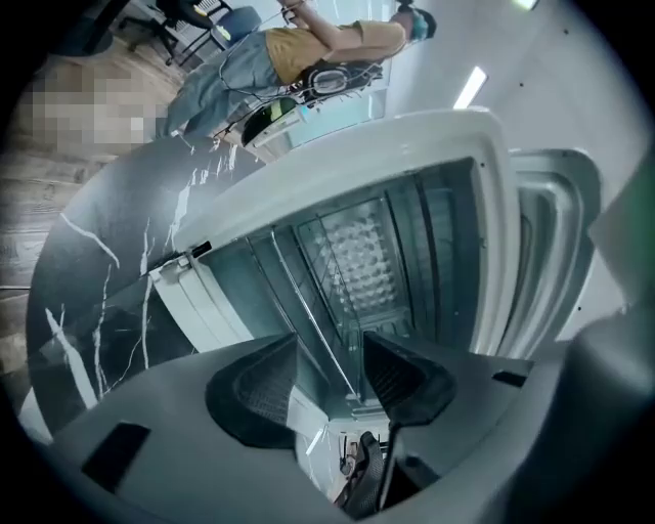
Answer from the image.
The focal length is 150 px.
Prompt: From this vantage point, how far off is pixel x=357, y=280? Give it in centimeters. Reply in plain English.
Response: In camera coordinates, pixel x=357, y=280 has a depth of 36cm.

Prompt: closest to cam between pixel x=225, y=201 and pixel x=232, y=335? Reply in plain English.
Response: Looking at pixel x=225, y=201 and pixel x=232, y=335, the camera sits closer to pixel x=225, y=201.

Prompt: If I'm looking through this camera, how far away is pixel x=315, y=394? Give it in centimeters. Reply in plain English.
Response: Along the camera's viewing axis, pixel x=315, y=394 is 20cm out.

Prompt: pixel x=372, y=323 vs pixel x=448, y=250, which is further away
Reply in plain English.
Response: Out of pixel x=372, y=323 and pixel x=448, y=250, the one further from the camera is pixel x=372, y=323.

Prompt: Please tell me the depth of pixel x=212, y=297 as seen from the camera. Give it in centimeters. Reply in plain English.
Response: The range from the camera to pixel x=212, y=297 is 11cm.

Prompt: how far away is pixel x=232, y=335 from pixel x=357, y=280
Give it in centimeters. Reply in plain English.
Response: Going straight from pixel x=357, y=280 to pixel x=232, y=335 covers 29cm.

